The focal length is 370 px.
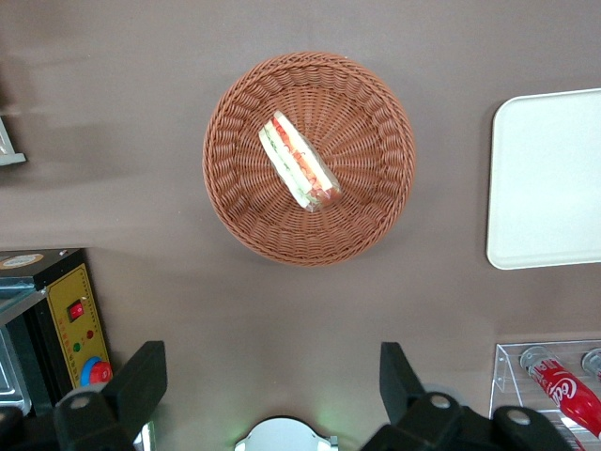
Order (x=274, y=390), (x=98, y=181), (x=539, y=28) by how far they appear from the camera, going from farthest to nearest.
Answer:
(x=274, y=390)
(x=98, y=181)
(x=539, y=28)

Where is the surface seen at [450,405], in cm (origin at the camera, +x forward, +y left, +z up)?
(10.1, -4.1, -4.9)

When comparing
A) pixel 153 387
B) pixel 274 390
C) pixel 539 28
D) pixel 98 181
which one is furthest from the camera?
pixel 274 390

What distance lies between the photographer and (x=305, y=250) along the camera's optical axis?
558mm

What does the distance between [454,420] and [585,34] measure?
61.3 cm

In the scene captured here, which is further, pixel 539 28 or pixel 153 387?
pixel 539 28

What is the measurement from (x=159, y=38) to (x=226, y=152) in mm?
184

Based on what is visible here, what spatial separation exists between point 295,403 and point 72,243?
48.7 centimetres

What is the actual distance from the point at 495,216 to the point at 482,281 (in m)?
0.112

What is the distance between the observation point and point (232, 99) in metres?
0.477

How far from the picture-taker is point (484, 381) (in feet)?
2.177

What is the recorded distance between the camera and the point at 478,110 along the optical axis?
526 mm

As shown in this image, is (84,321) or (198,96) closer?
(198,96)

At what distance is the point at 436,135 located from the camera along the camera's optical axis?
53.8cm

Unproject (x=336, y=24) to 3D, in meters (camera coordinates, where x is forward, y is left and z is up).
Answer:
(0.498, -0.046, 0.283)

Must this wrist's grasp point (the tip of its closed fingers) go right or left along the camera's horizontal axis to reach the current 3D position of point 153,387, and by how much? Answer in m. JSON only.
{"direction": "left", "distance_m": 0.044}

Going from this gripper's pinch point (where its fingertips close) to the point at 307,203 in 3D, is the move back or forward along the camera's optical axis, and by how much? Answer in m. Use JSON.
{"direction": "forward", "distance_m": 0.276}

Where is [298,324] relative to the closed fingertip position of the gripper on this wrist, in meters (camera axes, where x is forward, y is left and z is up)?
(0.475, -0.003, -0.112)

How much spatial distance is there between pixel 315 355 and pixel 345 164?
34.5 centimetres

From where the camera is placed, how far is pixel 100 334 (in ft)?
2.065

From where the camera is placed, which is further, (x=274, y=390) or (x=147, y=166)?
(x=274, y=390)

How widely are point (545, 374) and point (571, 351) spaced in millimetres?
90

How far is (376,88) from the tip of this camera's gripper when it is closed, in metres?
0.396

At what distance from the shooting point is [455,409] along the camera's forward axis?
10.1 centimetres

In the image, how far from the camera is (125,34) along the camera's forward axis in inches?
20.02

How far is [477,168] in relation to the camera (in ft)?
1.806

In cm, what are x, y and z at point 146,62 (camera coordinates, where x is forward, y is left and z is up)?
(51.8, 22.4, 24.0)
